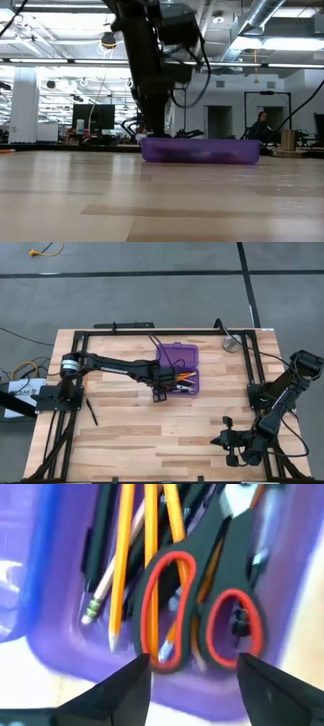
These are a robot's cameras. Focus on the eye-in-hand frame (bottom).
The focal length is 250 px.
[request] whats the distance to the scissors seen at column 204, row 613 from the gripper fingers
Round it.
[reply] 3cm
